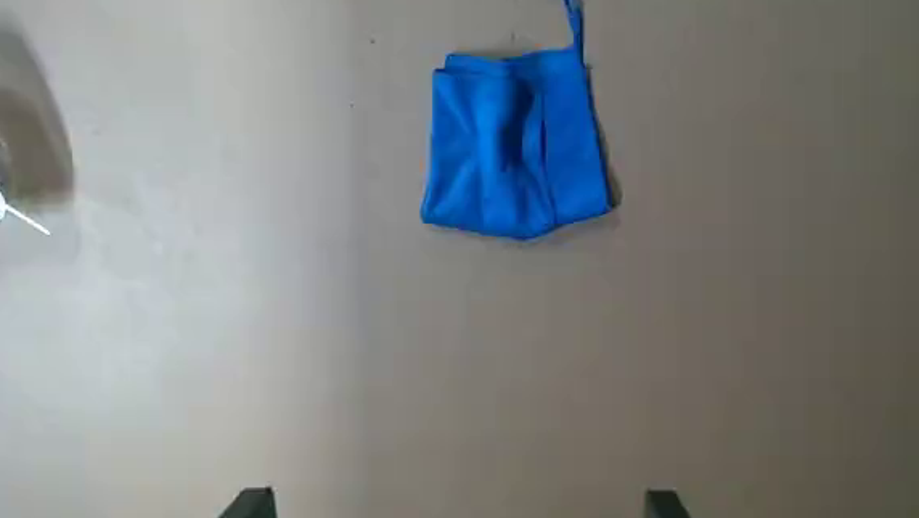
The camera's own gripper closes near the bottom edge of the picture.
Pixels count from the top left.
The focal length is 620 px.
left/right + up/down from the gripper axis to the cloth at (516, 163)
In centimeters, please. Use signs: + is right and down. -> [2, -11]
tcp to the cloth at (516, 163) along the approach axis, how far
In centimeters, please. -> 39
